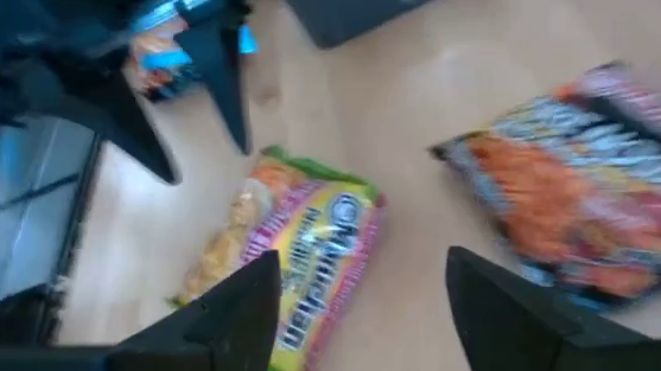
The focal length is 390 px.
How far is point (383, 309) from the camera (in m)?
0.220
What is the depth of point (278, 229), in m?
0.241
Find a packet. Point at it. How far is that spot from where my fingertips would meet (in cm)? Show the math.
Where the fingertips would meet: at (360, 271), depth ≈ 10.9 cm
Packet: at (582, 168), depth ≈ 17.4 cm
Ahead = object depth - fingertip depth = 17.4 - 10.9 = 6.5 cm
Right of the fingertips ≈ 10.8 cm
Down from the fingertips ≈ -3.5 cm
Straight-line distance = √(ahead² + right² + down²) = √(6.5² + 10.8² + (-3.5)²) = 13.1 cm
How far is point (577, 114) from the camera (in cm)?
19.2
